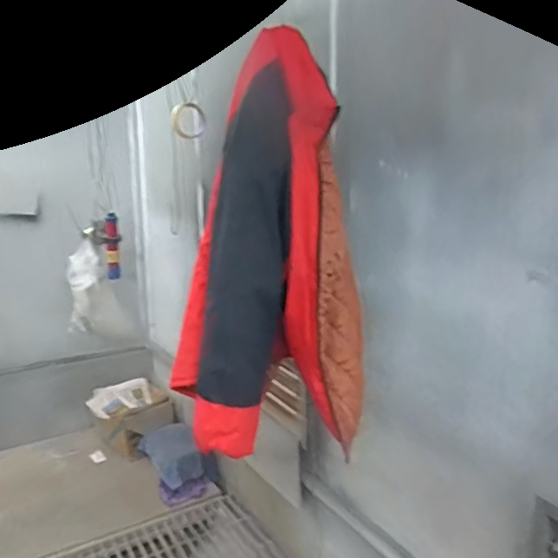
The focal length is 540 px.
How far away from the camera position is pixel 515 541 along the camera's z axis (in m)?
1.21

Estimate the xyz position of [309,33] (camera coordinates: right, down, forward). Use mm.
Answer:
(89, -711, 1564)

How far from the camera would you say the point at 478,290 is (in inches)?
46.92

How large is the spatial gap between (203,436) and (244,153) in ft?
1.76

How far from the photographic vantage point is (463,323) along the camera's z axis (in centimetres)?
124.5

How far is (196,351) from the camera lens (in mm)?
1039

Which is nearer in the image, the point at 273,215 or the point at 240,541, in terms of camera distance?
the point at 273,215

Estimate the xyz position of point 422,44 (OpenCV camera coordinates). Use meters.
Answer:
(0.359, -0.587, 1.355)

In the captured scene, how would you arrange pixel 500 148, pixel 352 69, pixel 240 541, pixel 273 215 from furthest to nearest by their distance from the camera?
pixel 240 541, pixel 352 69, pixel 500 148, pixel 273 215

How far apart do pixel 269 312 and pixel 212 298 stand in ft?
0.37

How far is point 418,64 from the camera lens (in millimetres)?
1375

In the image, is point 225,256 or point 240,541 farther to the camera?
point 240,541

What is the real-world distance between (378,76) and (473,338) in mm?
772

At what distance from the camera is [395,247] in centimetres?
139.3

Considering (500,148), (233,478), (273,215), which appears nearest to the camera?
(273,215)

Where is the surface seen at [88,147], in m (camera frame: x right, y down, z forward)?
(-0.850, -0.587, 2.418)

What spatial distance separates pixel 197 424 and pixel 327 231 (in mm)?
446

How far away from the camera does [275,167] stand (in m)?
0.99

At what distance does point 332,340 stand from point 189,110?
2.388 feet

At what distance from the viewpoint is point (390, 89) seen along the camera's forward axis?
148.0 cm

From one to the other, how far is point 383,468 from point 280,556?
828 millimetres

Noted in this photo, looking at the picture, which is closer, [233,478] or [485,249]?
[485,249]

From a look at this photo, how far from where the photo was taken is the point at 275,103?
981 mm
